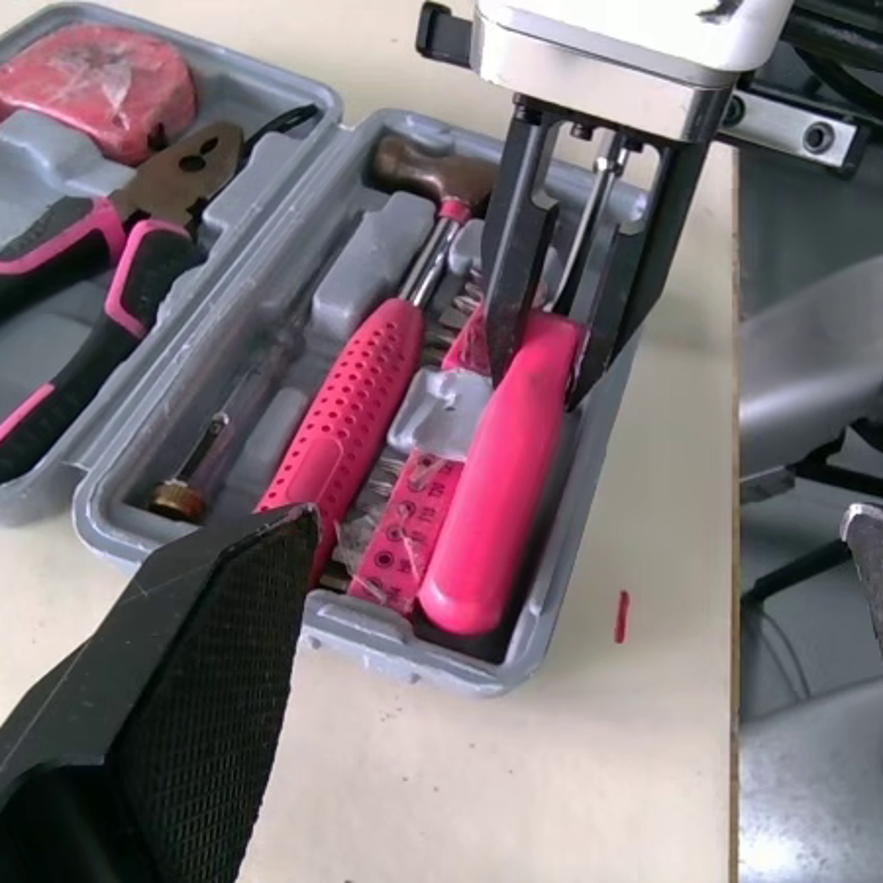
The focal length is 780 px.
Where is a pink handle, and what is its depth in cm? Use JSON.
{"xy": [469, 579], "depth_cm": 17.4}
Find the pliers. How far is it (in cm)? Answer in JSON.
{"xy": [134, 230], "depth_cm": 22.1}
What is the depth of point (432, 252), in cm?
24.4
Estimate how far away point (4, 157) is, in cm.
24.4
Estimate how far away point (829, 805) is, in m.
0.30
